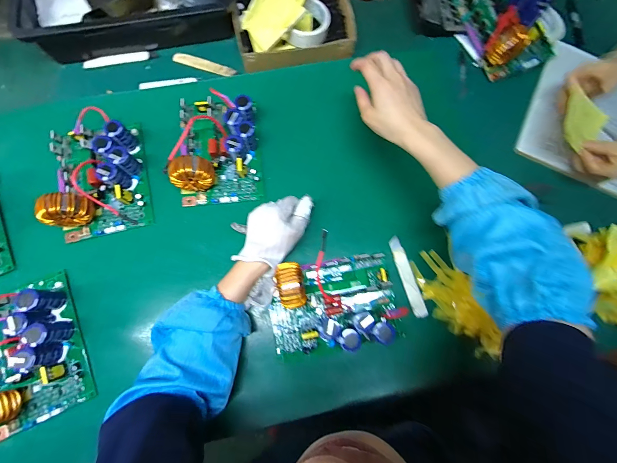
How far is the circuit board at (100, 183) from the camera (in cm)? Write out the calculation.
Edge pixels: (90, 105), (90, 238)
Real span across the view ≈ 21.1 cm
Span in pixels = 238 − 105 = 133 px
Focal length ≈ 280 px
Distance = focal length × real span ÷ span in pixels = 280 × 21.1 ÷ 133 = 44.4 cm
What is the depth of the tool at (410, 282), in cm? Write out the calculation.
Edge pixels: (392, 237), (422, 318)
Real span across the view ≈ 13.8 cm
Span in pixels = √((422 − 392)² + (318 − 237)²) = 86 px
Distance = focal length × real span ÷ span in pixels = 280 × 13.8 ÷ 86 = 44.9 cm
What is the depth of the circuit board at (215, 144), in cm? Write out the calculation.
Edge pixels: (211, 88), (211, 204)
Real span across the view ≈ 19.0 cm
Span in pixels = 204 − 88 = 116 px
Distance = focal length × real span ÷ span in pixels = 280 × 19.0 ÷ 116 = 45.9 cm
